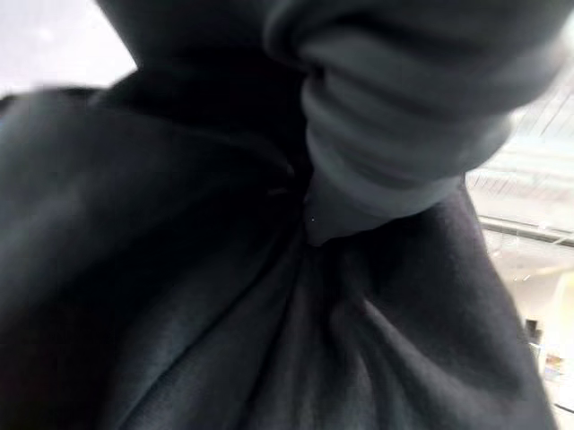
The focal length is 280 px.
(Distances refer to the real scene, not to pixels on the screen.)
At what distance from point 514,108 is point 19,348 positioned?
126mm

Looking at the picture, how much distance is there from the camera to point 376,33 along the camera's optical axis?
0.054m

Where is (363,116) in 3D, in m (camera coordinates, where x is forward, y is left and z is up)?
(0.065, -0.016, 0.026)

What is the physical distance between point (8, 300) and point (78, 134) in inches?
1.85

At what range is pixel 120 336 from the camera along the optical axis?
7.2 cm

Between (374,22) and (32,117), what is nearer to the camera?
(374,22)

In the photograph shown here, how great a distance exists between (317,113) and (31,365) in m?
0.092

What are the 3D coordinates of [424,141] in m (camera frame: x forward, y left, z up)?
(0.065, -0.031, 0.021)

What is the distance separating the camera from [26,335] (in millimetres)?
68

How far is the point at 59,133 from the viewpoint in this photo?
79 millimetres

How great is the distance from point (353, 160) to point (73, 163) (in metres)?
0.077

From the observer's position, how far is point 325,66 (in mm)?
62

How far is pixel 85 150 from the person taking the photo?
8.0 cm

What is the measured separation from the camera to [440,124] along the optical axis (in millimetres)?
63

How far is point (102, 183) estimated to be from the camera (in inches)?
3.14

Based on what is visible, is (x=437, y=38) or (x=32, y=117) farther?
(x=32, y=117)
